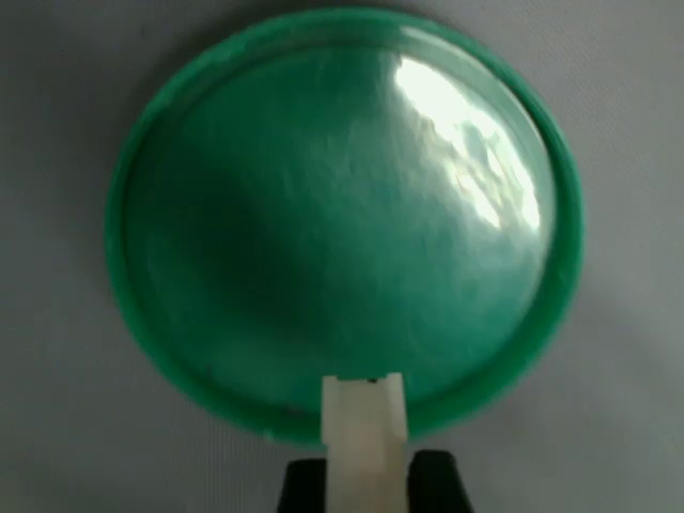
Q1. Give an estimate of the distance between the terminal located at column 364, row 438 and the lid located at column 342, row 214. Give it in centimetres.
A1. about 4.2 centimetres

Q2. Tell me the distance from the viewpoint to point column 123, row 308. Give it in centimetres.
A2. about 12.7 centimetres

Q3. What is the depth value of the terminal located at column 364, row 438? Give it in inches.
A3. about 4.1 inches

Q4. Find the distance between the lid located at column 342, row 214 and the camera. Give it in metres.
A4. about 0.123 metres

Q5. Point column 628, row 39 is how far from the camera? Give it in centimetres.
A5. about 11.5 centimetres

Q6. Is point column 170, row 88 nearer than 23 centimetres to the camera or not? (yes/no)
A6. yes

